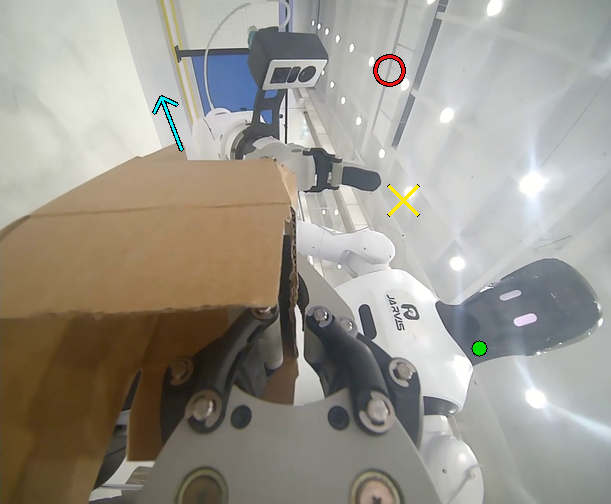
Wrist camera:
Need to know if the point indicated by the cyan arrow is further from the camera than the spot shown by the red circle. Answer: No
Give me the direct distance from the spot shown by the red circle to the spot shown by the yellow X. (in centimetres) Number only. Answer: 276
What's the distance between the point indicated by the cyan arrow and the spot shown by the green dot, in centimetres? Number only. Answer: 266
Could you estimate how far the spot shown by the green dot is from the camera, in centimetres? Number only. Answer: 45
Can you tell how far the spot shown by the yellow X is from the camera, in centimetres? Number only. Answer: 497
